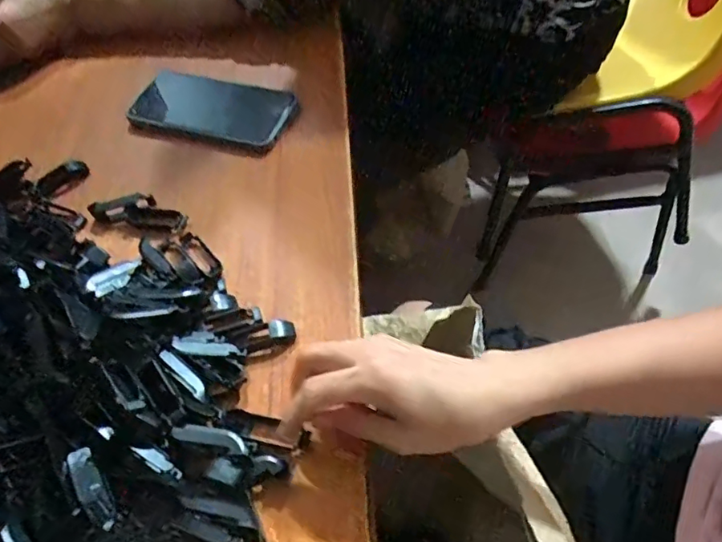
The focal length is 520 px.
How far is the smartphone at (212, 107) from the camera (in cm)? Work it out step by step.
Opposite edges: (136, 98), (288, 125)
Real size across the line of sight ≈ 15.5 cm
Size in pixels = √((288 - 136)² + (125 - 98)²) = 154 px
Depth = focal length · real size / size in pixels = 520 · 15.5 / 154 = 52.3 cm
